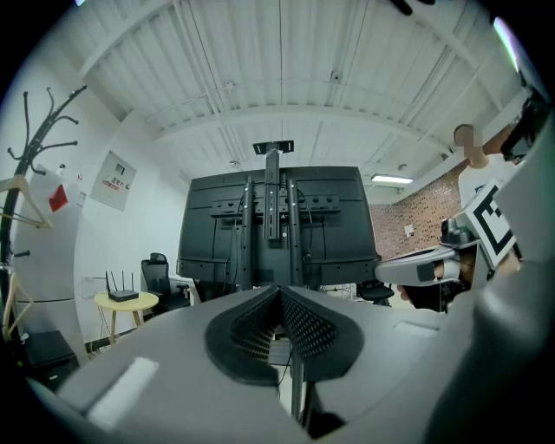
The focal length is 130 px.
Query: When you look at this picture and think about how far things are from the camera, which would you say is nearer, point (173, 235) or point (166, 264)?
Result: Point (166, 264)
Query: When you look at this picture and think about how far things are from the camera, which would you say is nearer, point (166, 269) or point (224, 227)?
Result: Point (224, 227)
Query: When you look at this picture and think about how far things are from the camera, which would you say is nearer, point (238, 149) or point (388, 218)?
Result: Point (238, 149)
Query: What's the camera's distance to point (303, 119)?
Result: 137cm
